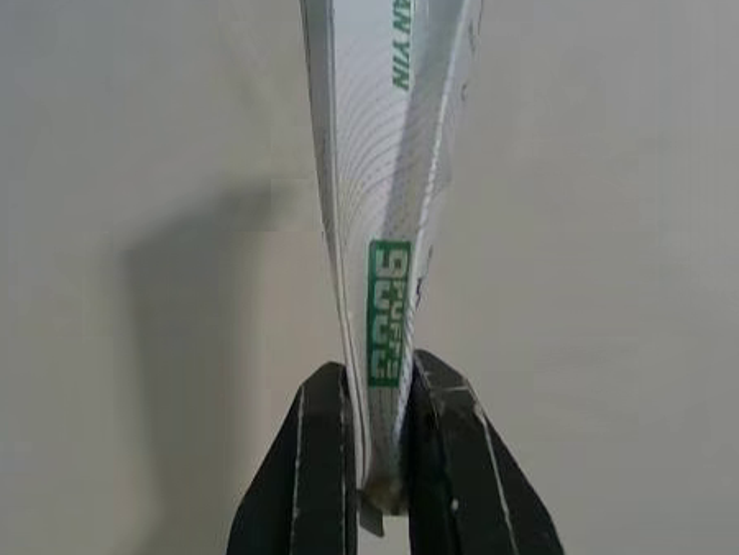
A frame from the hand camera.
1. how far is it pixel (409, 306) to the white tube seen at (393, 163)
~1.9 centimeters
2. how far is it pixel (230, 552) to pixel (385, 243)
~4.2 centimeters
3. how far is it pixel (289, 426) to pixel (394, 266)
~2.5 centimeters
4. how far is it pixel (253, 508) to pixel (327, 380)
~2.2 centimeters
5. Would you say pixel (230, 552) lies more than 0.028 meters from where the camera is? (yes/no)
yes
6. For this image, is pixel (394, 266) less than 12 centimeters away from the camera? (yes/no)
yes
